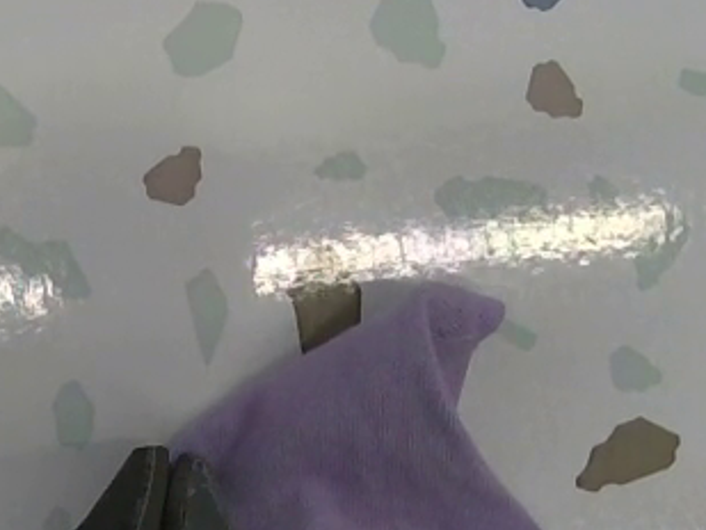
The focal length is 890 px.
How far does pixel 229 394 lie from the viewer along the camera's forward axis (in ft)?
0.493

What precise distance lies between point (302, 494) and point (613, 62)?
0.092 metres

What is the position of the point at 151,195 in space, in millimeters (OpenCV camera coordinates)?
(-34, -12, 148)

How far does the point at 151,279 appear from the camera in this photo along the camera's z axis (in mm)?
148

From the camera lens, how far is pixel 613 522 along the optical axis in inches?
6.48

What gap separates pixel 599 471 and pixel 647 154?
5.6 centimetres

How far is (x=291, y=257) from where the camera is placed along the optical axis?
15.3 cm

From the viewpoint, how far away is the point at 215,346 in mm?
150

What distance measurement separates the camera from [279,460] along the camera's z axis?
151 millimetres

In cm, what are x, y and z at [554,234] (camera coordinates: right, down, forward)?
(3.4, -0.5, 16.2)

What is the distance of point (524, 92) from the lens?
161 millimetres

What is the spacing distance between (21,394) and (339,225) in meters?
0.061

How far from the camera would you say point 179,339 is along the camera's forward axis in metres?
0.149

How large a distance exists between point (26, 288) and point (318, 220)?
2.00 inches

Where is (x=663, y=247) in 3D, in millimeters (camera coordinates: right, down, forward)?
(54, -3, 166)

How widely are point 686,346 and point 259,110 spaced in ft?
0.283

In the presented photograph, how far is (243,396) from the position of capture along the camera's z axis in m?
0.150

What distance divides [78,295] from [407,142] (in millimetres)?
62
